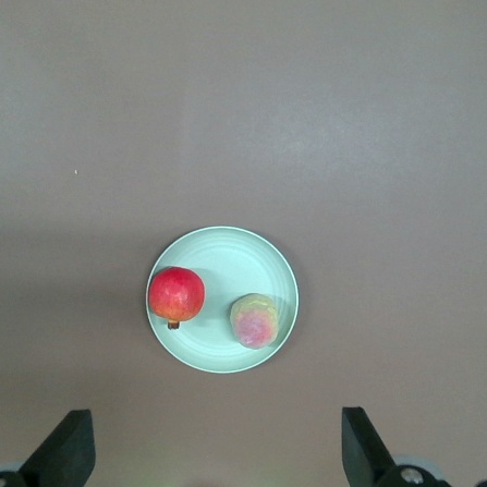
**Does the extended centerline of the gripper come within 1 inch of the mottled pink-and-green fruit at pixel [254, 313]? Return JSON.**
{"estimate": false}

**Advance the TCP 7 inches along its approach direction: would it remain short of the mottled pink-and-green fruit at pixel [254, 313]? Return JSON.**
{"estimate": true}

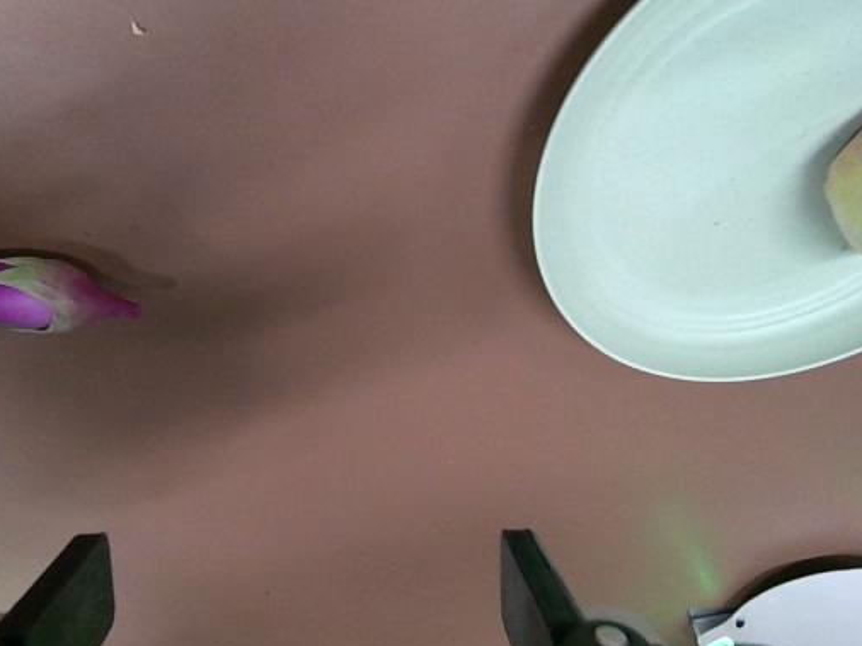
**Advance the TCP 7 inches along its approach direction: would it remain short of the mottled pink-and-green fruit at pixel [859, 181]? Return JSON.**
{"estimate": false}

